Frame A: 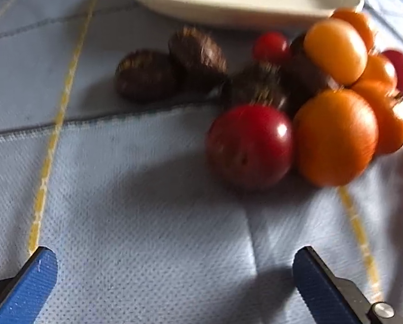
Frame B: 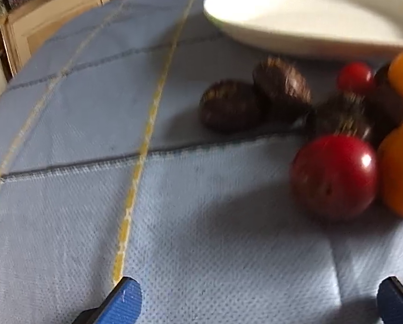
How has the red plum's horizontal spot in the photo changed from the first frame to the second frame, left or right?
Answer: Right.
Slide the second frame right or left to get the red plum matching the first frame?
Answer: Left.
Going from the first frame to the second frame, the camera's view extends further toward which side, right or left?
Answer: Left.
